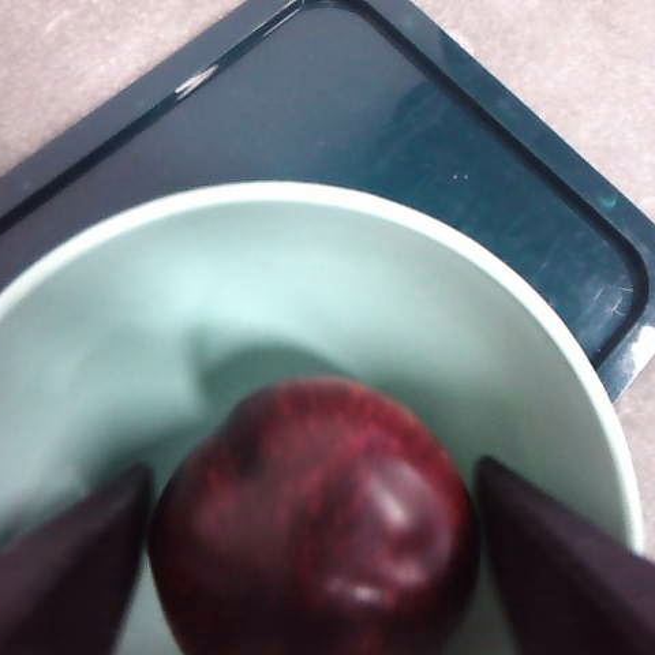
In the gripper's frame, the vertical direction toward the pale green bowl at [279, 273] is up.
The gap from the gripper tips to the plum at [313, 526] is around 0.032 meters.
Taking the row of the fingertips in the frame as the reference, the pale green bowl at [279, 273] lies above it.
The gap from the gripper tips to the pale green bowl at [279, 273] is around 0.047 meters.
